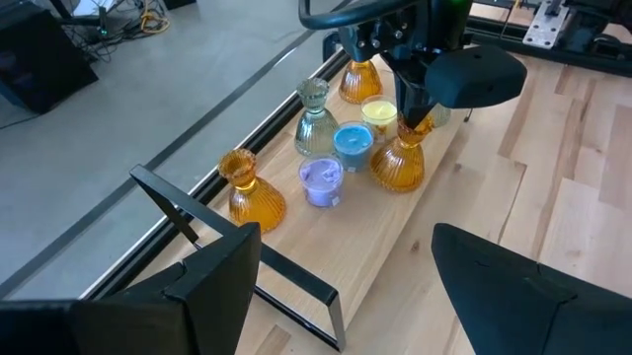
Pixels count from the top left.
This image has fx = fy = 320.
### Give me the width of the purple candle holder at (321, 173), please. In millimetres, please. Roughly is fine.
46 millimetres

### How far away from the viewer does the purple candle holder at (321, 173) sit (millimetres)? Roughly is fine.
374 millimetres

